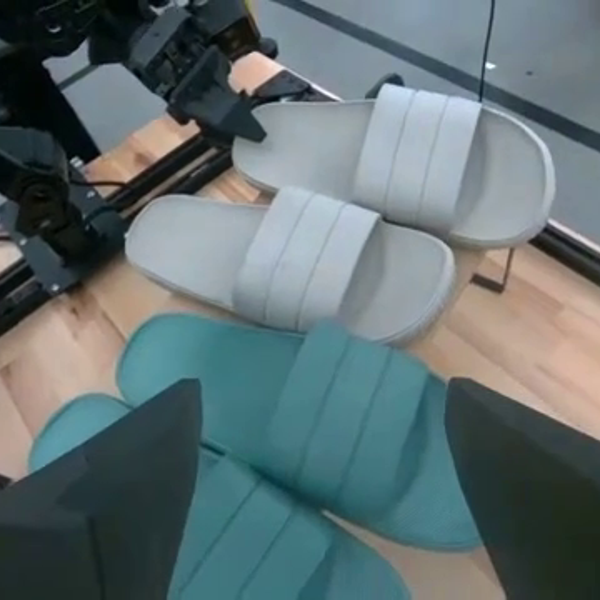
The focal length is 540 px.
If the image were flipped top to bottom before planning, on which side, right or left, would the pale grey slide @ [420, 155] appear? right
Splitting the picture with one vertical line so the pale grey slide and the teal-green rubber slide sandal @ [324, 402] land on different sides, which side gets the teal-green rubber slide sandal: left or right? left
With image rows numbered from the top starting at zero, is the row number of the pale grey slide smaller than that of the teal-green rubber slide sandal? yes
